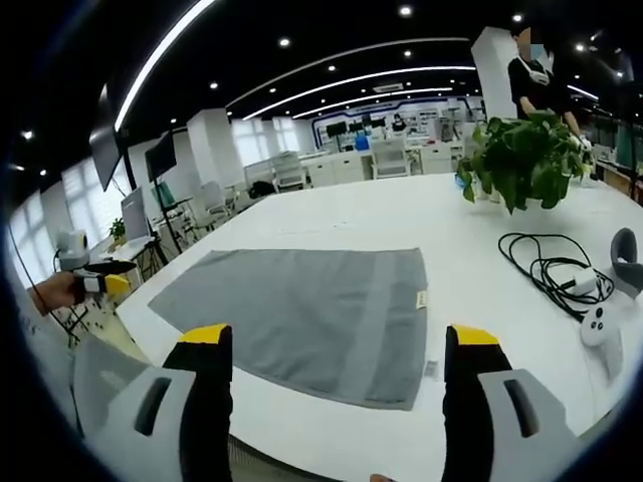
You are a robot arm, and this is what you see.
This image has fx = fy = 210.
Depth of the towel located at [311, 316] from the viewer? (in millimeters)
The camera is 338 millimeters from the towel located at [311, 316].

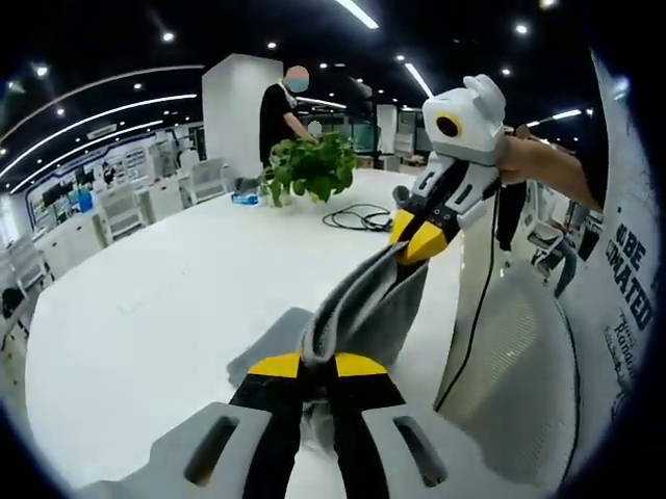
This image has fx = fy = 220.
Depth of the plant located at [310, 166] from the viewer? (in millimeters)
The camera is 713 millimeters from the plant located at [310, 166].

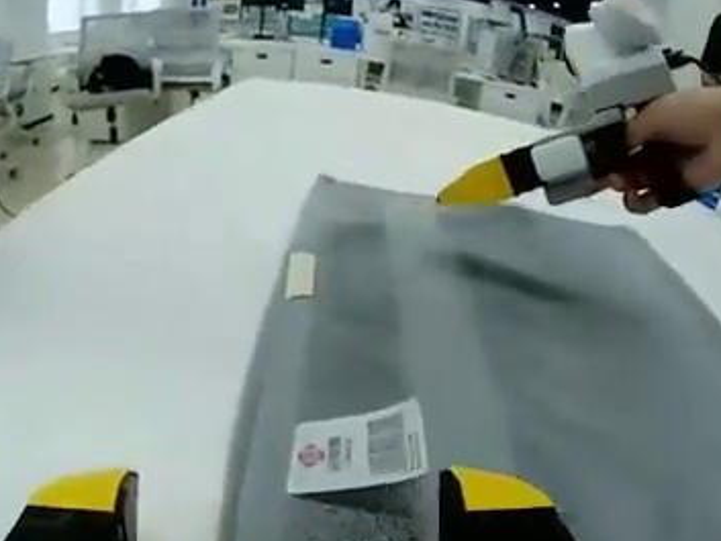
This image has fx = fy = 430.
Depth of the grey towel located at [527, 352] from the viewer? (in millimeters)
The camera is 229 millimeters from the grey towel located at [527, 352].

